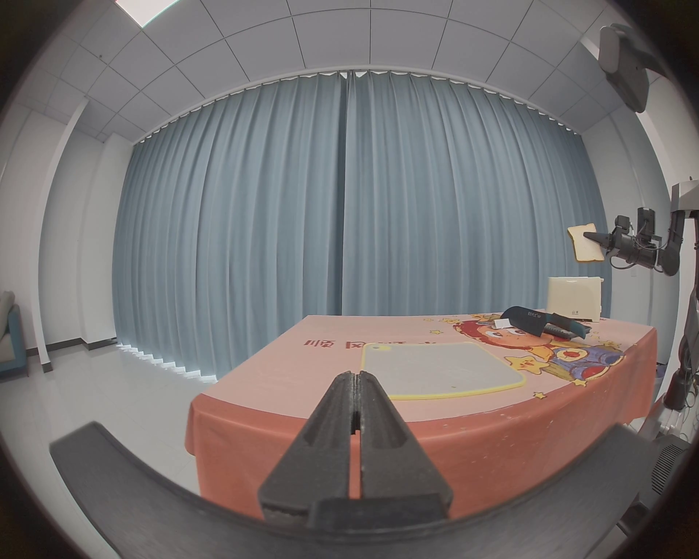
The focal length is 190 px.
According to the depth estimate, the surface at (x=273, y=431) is 14.8cm from the camera.
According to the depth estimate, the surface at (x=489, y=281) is 115.9cm from the camera.
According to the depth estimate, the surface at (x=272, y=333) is 125.8cm from the camera.
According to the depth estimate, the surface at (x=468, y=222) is 117.2cm from the camera.
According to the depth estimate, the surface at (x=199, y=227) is 128.0cm from the camera.
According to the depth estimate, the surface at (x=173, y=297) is 131.1cm from the camera.
